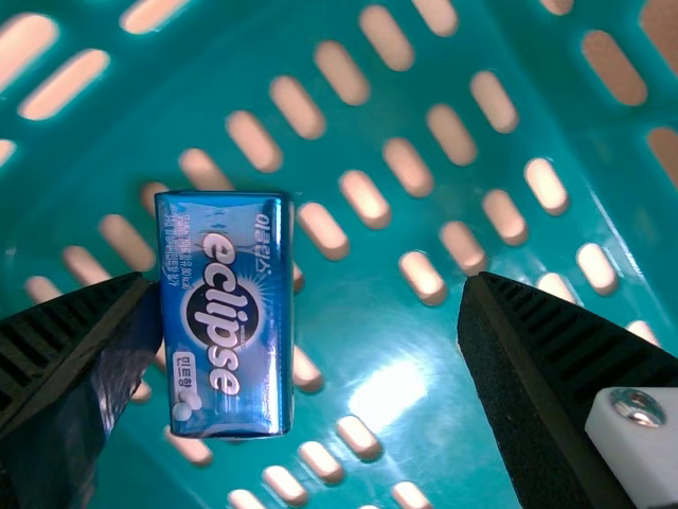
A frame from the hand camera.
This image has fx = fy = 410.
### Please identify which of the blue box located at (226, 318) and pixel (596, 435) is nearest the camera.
Pixel (596, 435).

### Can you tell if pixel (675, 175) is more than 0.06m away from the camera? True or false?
True.

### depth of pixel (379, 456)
~16.4cm.

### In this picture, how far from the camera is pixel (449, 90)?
~13.8cm.

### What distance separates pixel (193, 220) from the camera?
~10.9cm.

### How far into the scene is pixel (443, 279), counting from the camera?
~15.1cm.

